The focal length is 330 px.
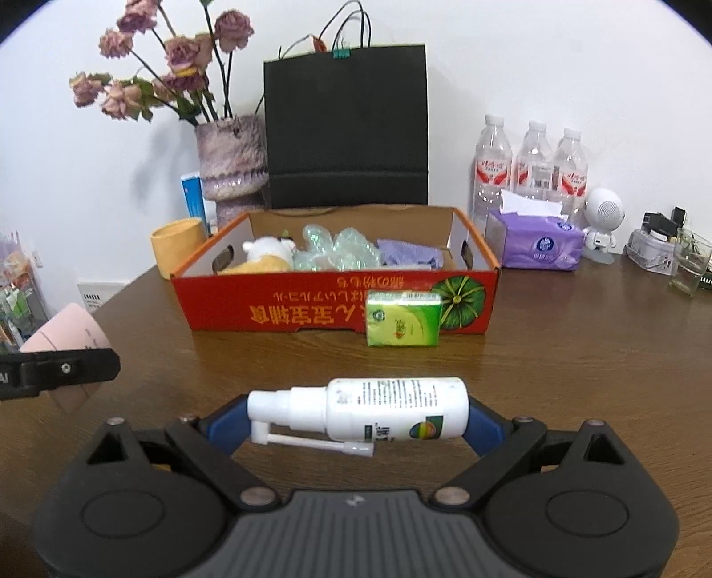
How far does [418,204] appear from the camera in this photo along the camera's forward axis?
46.3cm

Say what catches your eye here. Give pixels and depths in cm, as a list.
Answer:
- green tissue pack (403, 324): 28.7 cm
- plush toy (268, 254): 35.1 cm
- red cardboard box (312, 307): 31.1 cm
- brown table (556, 356): 27.7 cm
- white spray bottle (378, 409): 11.9 cm
- purple tissue pack (533, 244): 41.2 cm

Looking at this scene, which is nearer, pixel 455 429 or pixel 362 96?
pixel 455 429

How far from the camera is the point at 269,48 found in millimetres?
452

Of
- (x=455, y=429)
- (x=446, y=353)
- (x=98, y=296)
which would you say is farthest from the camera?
(x=98, y=296)

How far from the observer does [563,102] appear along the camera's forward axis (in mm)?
399

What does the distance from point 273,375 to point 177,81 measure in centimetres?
44.6

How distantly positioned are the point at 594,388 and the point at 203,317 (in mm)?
395

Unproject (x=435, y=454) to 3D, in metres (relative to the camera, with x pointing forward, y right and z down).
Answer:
(0.205, 0.054, 0.089)

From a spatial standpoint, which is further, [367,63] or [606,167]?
[606,167]

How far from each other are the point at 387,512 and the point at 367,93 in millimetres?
490

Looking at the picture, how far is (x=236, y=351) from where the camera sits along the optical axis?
1.018ft

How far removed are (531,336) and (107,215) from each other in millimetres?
1077

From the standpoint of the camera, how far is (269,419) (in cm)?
12.2

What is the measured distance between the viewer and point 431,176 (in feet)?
1.790

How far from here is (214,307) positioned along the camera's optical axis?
322 millimetres

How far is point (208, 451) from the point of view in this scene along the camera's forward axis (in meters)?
0.070

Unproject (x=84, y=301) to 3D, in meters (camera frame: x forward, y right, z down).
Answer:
(0.983, -1.072, -0.079)
